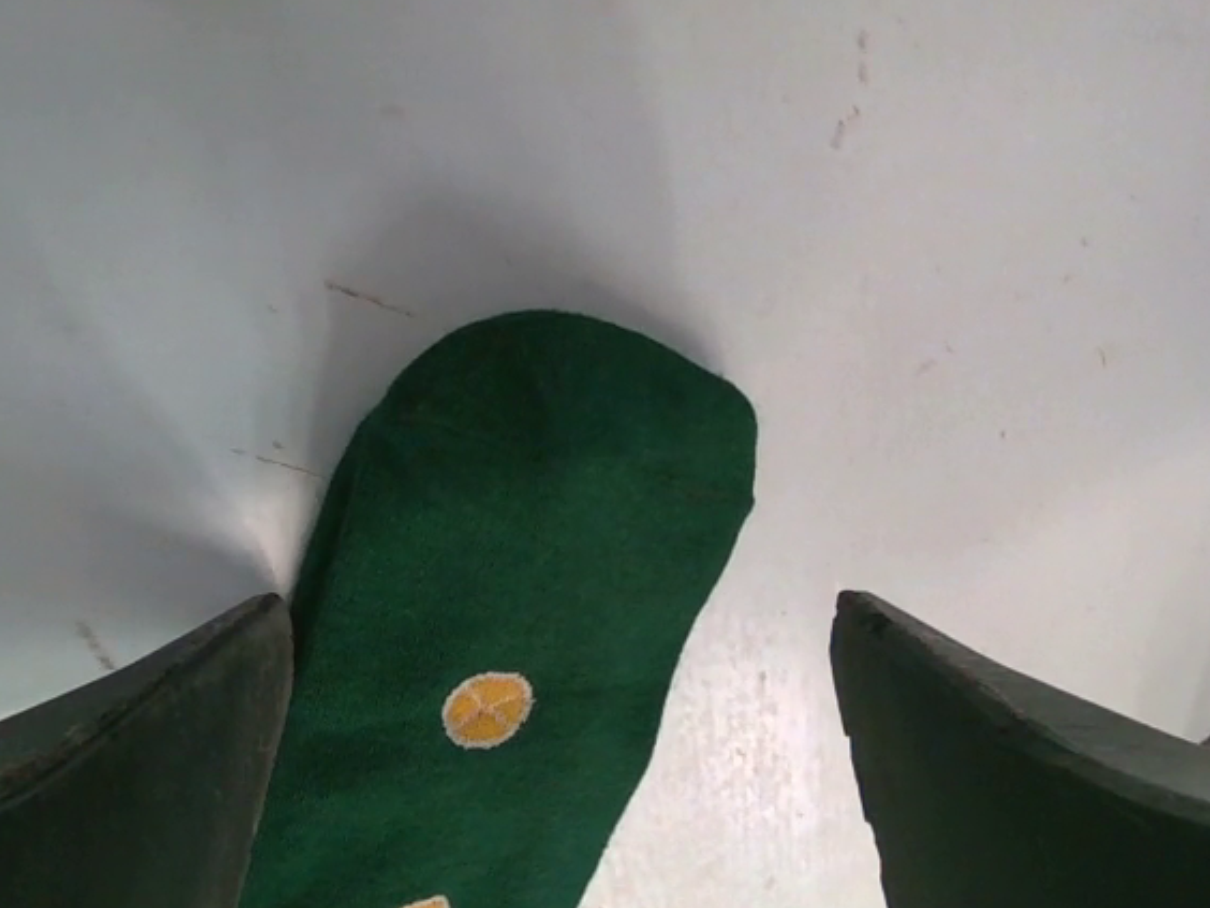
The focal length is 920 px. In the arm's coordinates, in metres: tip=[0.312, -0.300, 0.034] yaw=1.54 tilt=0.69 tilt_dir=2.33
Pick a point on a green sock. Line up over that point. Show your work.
Green sock: at (541, 486)
Spot straight below the gripper: (525, 581)
Error right in the image ≈ 0.002 m
Error up in the image ≈ 0.017 m
Image right, in the arm's axes = (cos(yaw), sin(yaw)) = (cos(1.54), sin(1.54)) = (0.031, 1.000)
Image up, in the arm's axes = (-sin(yaw), cos(yaw)) = (-1.000, 0.031)
Move = error right × image right + error up × image up = 0.002 × (0.031, 1.000) + 0.017 × (-1.000, 0.031) = (-0.017, 0.003) m
Target = tip + move = (0.312, -0.300) + (-0.017, 0.003) = (0.295, -0.297) m
Length of the move = √((-0.017)² + 0.003²) = 0.017 m
Lined up already (within 0.02 m)? 0.017 < 0.02, so yes
